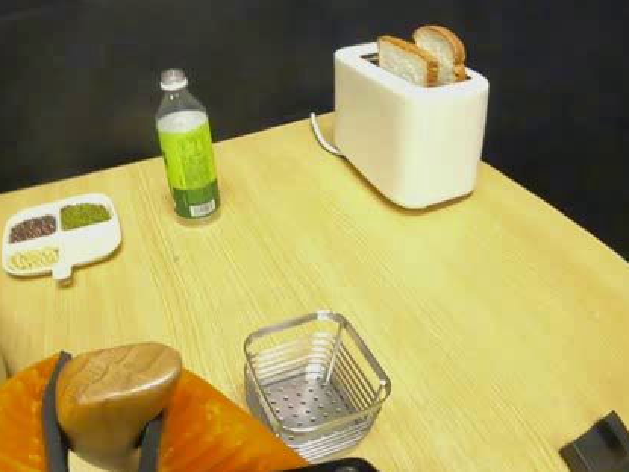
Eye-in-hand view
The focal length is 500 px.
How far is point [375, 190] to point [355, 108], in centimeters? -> 12.3 cm
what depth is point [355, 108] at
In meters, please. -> 0.631 m
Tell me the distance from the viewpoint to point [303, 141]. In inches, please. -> 31.3 in
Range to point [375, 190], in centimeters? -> 65.2 cm
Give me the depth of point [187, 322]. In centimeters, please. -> 46.7 cm
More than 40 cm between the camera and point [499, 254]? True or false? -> True
